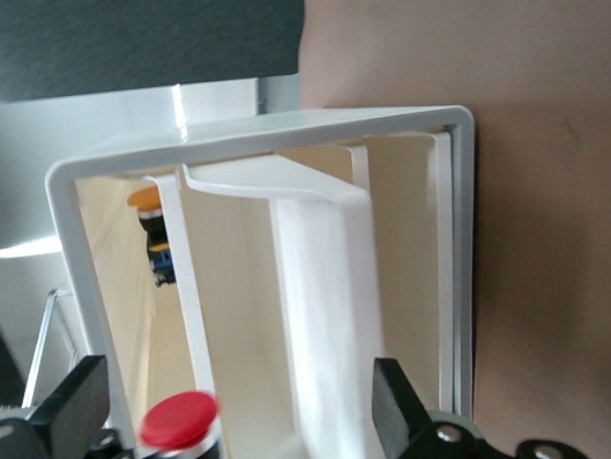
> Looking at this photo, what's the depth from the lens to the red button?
It's roughly 8.8 inches from the lens.
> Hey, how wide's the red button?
Around 1.5 inches across.
